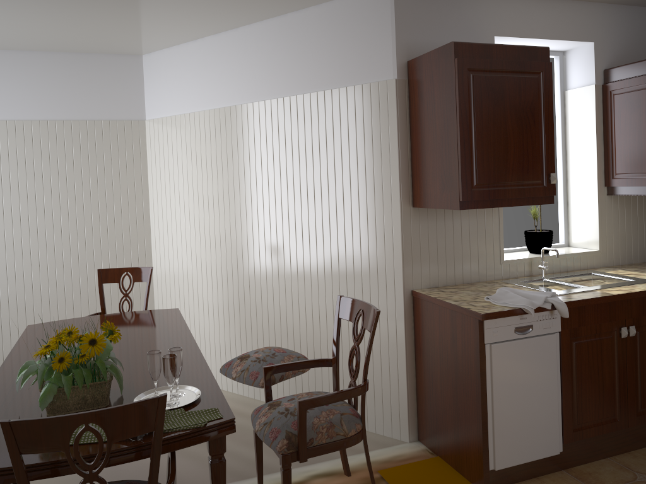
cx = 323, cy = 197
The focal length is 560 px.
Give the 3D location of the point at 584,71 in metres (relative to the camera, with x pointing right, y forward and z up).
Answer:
(1.64, 3.50, 0.79)

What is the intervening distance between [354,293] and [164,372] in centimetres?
163

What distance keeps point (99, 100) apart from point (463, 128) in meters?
2.86

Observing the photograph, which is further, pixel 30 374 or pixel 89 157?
pixel 89 157

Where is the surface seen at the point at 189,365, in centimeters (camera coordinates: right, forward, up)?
(-49, 206, -62)

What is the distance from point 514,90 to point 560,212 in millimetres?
1363

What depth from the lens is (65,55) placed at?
410 centimetres

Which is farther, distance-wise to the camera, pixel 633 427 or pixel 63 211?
pixel 63 211

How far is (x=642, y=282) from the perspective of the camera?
9.60 ft

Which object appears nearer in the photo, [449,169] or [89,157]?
[449,169]

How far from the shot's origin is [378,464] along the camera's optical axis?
2.78 metres

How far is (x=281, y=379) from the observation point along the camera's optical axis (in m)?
2.55

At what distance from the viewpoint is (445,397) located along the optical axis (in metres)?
2.73

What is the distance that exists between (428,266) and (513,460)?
1002 mm

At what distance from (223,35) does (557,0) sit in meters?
2.11

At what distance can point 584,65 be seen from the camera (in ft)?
11.5

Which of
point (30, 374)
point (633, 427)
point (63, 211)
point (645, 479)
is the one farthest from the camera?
point (63, 211)

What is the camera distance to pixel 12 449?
1184mm

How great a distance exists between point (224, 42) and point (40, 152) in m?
1.59

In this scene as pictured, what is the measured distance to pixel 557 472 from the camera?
2623 mm

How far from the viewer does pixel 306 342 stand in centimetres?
340

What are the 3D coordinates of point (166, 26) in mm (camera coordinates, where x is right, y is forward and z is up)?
(-996, 3545, 1090)

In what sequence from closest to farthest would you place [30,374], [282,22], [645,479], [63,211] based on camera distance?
[30,374] < [645,479] < [282,22] < [63,211]
